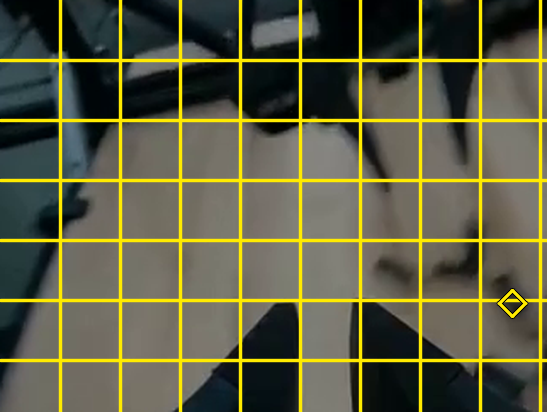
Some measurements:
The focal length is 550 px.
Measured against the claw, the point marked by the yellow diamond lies right.
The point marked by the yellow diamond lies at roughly 377 mm from the camera.
